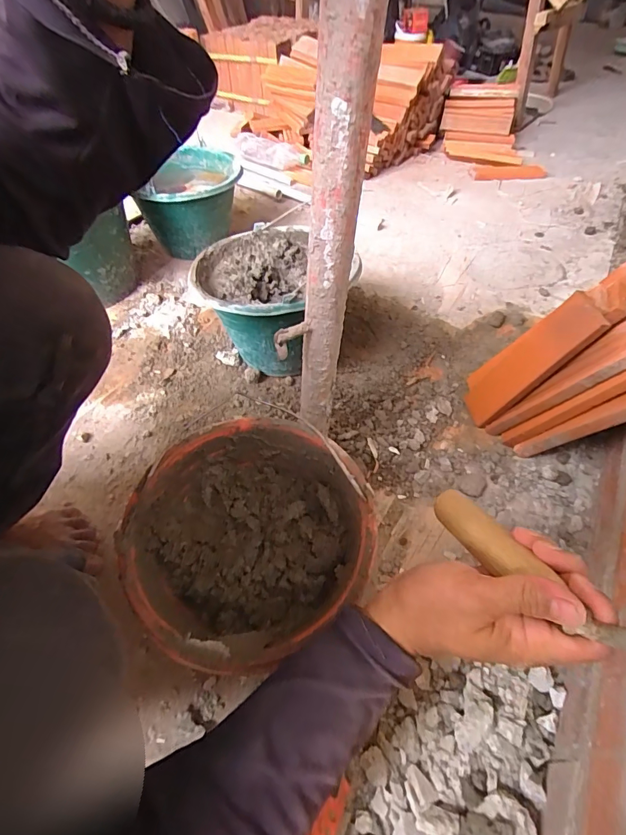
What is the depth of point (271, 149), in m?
1.28
